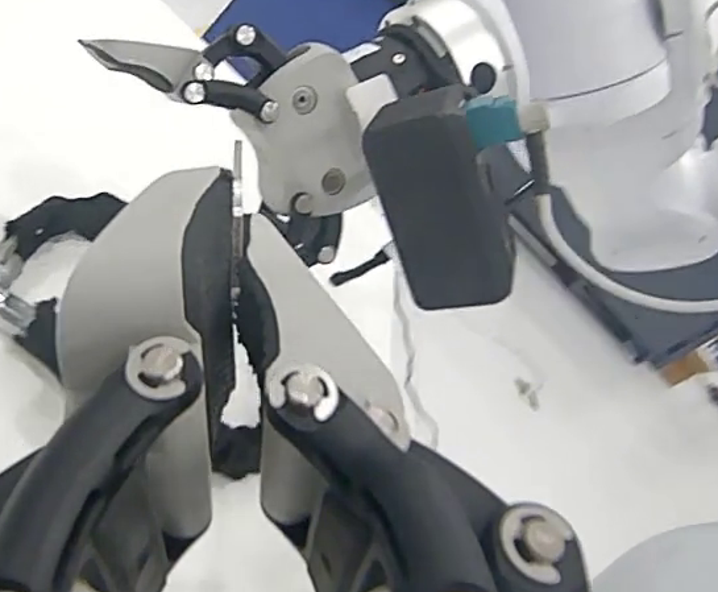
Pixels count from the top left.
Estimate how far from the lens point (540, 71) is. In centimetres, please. Approximately 30.7 centimetres
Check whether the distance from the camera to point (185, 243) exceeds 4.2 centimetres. Yes
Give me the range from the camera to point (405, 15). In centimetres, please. Approximately 28.2 centimetres
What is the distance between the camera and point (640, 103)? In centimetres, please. Approximately 31.4 centimetres
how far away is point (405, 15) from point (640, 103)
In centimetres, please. Approximately 12.0 centimetres
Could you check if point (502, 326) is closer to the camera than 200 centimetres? No
